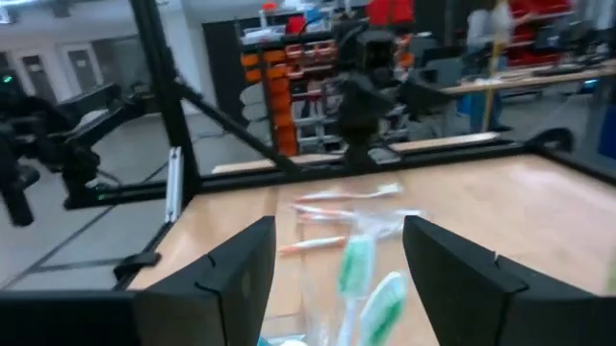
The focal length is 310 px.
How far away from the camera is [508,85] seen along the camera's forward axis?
6.522 feet

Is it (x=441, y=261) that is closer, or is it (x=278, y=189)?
(x=441, y=261)

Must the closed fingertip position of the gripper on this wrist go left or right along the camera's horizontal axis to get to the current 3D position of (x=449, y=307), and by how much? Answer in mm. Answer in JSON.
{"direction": "right", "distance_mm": 25}

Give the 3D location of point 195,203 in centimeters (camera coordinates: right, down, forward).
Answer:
(-22.7, 5.8, 62.4)

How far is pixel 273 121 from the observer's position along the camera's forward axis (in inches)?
103.22

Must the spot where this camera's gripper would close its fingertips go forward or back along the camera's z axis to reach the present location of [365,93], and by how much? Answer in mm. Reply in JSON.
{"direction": "forward", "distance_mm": 319}

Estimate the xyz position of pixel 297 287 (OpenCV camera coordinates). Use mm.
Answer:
(-13, 131, 360)

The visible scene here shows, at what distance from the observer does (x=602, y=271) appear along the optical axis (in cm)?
32.4

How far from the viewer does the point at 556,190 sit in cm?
49.3

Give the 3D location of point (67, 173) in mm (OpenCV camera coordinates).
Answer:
(-492, -2, 629)

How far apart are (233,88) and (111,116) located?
3230 mm

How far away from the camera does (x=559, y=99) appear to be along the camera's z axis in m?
3.331

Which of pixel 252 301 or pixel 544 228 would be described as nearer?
pixel 252 301

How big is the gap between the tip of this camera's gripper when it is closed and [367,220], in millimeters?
358

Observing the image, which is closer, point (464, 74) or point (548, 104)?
point (464, 74)

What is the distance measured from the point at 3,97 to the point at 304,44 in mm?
1877

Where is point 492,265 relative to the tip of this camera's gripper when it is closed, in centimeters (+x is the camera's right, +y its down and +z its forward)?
(3.0, 0.2, -4.1)

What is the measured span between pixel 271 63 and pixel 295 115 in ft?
1.489

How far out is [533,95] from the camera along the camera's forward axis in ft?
11.835

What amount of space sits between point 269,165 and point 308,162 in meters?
0.095

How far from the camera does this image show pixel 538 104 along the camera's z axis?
348.7cm

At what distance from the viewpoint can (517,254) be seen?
36.5 centimetres

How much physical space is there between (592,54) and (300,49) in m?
2.180

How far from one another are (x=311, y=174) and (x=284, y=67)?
6.224 ft

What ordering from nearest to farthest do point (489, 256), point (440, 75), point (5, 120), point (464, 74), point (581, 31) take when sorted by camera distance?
point (489, 256) → point (5, 120) → point (440, 75) → point (464, 74) → point (581, 31)

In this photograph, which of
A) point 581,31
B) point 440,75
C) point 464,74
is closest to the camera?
point 440,75

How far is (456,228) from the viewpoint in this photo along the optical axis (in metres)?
0.431
